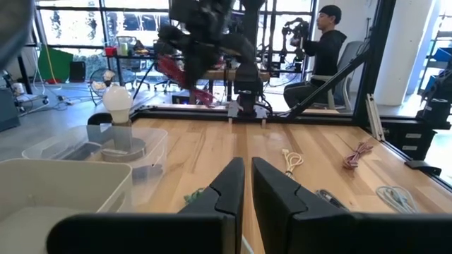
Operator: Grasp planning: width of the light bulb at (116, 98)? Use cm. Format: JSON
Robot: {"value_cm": 5.3}
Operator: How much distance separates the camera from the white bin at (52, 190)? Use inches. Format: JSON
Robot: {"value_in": 12.6}
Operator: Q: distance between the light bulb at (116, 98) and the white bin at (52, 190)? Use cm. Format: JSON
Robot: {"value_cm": 21.1}
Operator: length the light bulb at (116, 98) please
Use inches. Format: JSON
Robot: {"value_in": 3.0}
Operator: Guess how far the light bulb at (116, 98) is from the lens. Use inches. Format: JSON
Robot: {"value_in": 18.4}
